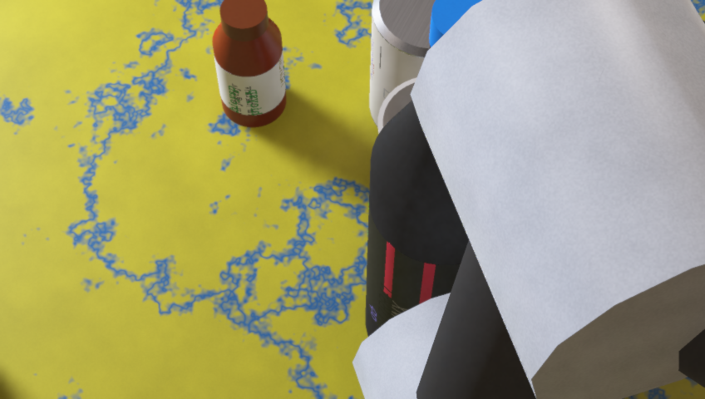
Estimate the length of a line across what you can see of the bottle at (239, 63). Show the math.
Physical size ~ 4.5 cm
Opposite edges: (215, 66), (283, 59)
Size in the image = sqrt((283 - 215)**2 + (66 - 59)**2) = 68 px
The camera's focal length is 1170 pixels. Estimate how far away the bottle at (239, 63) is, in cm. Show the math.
Depth = focal length * physical size / size in the image = 1170 * 4.5 / 68 = 77.4 cm
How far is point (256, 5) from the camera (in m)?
0.739
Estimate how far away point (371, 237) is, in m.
0.622
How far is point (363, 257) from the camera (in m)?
0.761
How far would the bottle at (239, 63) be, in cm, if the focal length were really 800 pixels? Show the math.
Depth = focal length * physical size / size in the image = 800 * 4.5 / 68 = 52.9 cm
